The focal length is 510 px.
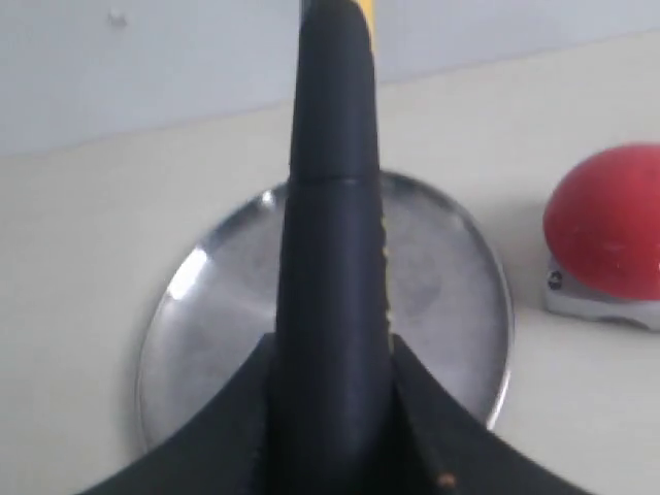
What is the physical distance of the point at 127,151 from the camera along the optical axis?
0.58 metres

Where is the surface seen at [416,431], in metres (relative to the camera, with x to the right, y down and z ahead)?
(0.012, 0.028, 0.071)

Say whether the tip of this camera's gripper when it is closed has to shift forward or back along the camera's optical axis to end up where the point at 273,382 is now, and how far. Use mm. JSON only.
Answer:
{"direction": "back", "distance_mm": 37}

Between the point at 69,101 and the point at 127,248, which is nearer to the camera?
the point at 127,248

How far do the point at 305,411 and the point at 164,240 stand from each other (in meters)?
0.42

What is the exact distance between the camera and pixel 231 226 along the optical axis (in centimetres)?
42.3

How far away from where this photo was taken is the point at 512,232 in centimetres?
34.8

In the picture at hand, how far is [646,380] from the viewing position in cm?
26.9

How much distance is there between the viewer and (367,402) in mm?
78

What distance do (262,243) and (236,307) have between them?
57 millimetres

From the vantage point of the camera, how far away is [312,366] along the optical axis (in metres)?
0.08

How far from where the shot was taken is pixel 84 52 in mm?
512

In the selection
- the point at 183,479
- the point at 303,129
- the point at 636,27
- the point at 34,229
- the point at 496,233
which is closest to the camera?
the point at 183,479

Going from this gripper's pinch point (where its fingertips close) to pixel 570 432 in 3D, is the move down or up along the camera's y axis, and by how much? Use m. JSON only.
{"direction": "down", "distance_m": 0.075}

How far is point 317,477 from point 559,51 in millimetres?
457

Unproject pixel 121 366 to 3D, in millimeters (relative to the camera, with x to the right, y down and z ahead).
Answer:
(-162, 109, 399)

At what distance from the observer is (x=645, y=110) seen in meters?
0.37

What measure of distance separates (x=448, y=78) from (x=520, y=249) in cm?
19.9

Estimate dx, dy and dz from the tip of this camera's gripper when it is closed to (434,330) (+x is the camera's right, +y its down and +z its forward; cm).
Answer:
(6.7, 3.4, 20.2)

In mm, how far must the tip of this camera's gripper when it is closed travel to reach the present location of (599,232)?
196

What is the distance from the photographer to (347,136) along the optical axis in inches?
3.84

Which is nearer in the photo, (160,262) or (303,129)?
(303,129)

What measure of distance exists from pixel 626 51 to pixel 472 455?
43.9cm

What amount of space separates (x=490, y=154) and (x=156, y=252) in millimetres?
302

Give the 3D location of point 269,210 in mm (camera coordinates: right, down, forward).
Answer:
(-50, -14, 425)

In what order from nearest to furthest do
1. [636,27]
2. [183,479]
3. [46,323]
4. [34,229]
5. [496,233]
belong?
[183,479] < [496,233] < [636,27] < [46,323] < [34,229]

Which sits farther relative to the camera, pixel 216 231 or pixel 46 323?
pixel 46 323
